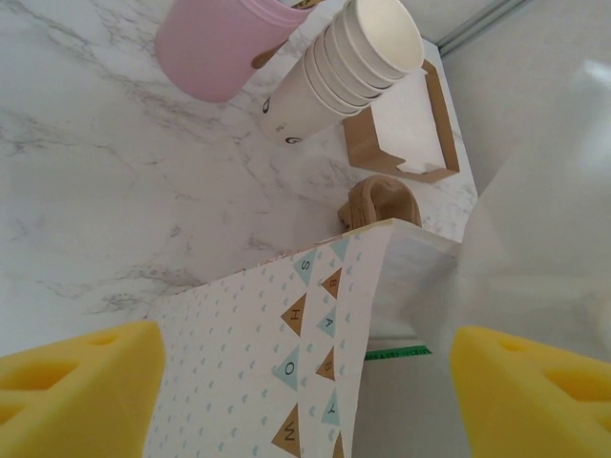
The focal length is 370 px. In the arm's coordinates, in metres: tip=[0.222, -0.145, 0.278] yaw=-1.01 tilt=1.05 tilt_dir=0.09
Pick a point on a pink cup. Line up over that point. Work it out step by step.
Pink cup: pixel (213, 43)
Spot straight below the gripper: (100, 358)
Gap right in the image ≈ 0.027 m
Gap up in the image ≈ 0.278 m
Image right, in the arm's axes = (cos(yaw), sin(yaw)) = (cos(-1.01), sin(-1.01)) = (0.532, -0.847)
Image up, in the arm's axes = (-sin(yaw), cos(yaw)) = (0.847, 0.532)
Move = gap right × image right + gap up × image up = 0.027 × (0.532, -0.847) + 0.278 × (0.847, 0.532) = (0.250, 0.125) m
Goal = tip + move = (0.222, -0.145) + (0.250, 0.125) = (0.472, -0.020) m
Distance to move = √(0.250² + 0.125²) = 0.280 m
Lined up before moving (within 0.02 m)? 0.280 ≥ 0.02, so no
